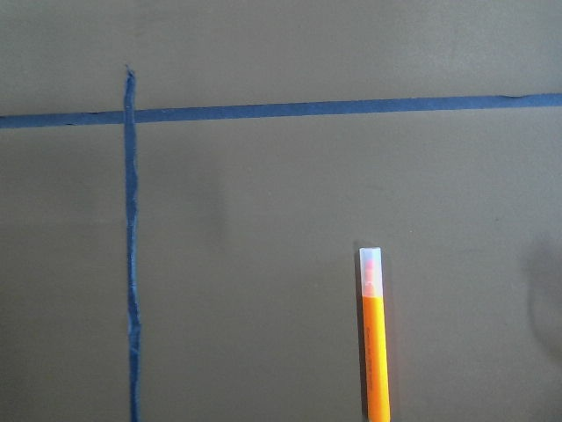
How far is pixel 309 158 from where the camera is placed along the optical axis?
1.045 ft

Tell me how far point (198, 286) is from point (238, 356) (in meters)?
0.062

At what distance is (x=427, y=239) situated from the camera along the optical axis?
0.316m

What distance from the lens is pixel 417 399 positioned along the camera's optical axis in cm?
31.2

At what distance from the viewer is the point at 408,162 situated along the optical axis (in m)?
0.318

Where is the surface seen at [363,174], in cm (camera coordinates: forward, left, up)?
(31.8, -6.4, 3.0)

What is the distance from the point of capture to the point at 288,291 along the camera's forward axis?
0.316m

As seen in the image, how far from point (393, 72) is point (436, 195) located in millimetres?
102

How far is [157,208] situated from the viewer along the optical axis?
0.318m

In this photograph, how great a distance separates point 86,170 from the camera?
12.57 inches

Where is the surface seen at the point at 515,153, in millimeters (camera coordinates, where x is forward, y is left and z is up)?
(317, -182, 47)

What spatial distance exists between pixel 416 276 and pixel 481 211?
0.234 ft

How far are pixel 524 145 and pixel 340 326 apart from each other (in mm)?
201

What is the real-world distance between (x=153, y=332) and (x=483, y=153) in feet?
0.955

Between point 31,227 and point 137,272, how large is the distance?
0.298 feet

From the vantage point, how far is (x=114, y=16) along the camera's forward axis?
1.059ft

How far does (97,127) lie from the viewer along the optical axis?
320 millimetres

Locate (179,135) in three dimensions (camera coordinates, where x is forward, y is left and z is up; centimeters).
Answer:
(32.0, 8.0, 6.1)
